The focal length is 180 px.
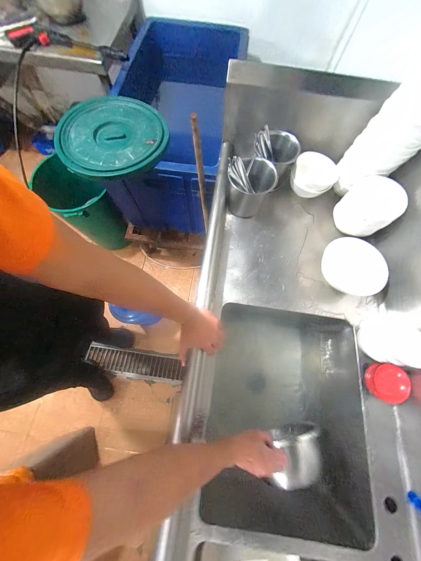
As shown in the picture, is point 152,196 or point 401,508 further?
point 152,196

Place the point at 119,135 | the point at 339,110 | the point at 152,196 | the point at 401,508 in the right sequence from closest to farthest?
the point at 401,508, the point at 339,110, the point at 119,135, the point at 152,196

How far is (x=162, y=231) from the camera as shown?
1.18 m

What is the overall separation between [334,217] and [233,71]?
0.52m

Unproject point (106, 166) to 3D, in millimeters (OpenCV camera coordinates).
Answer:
(-387, -427, 682)

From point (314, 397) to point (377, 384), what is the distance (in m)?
0.19

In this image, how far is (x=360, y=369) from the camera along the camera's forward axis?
0.51m

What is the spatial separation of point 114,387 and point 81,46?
176.9 centimetres

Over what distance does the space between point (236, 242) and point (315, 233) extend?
28.5cm

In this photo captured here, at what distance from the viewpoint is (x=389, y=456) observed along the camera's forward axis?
438mm

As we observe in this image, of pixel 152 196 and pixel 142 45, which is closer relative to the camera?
pixel 152 196

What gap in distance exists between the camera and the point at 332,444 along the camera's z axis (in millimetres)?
540

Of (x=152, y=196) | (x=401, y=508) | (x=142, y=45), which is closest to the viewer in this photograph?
(x=401, y=508)

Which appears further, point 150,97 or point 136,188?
point 150,97

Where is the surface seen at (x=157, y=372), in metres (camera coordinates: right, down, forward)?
(-0.381, 0.658, 1.305)

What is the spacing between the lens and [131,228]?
3.733 feet

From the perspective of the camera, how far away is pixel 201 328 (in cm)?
43.8

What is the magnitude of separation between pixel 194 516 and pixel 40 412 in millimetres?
1181

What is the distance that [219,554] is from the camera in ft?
1.89

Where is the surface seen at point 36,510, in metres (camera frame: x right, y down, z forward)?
(-0.173, 0.228, 0.181)

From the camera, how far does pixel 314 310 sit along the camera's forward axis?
1.834 ft

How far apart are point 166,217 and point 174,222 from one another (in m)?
0.06

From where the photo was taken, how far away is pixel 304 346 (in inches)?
27.62
